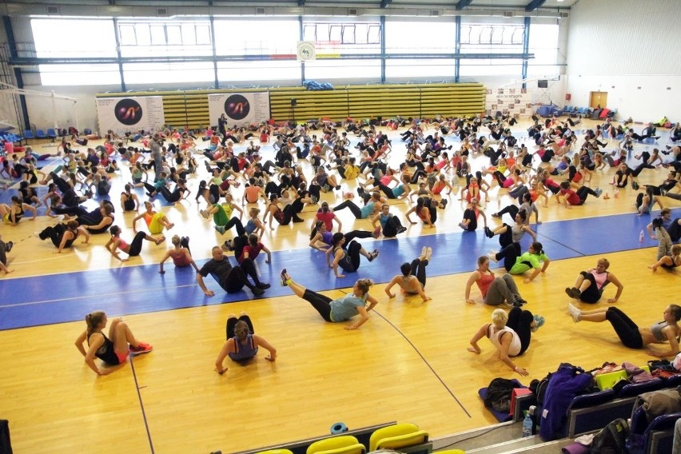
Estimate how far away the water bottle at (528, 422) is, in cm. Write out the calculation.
Endpoints: (528, 411), (528, 436)
Real span ≈ 28.4 cm
Apparent span = 436 - 411 = 25 px
Focal length ≈ 530 px
Depth = focal length · real span / apparent span = 530 · 28.4 / 25 = 602.1 cm
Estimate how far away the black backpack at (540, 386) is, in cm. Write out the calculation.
Endpoints: (549, 372), (538, 404)
Real span ≈ 40.0 cm
Apparent span = √((549 - 538)² + (404 - 372)²) = 34 px
Depth = focal length · real span / apparent span = 530 · 40.0 / 34 = 623.5 cm
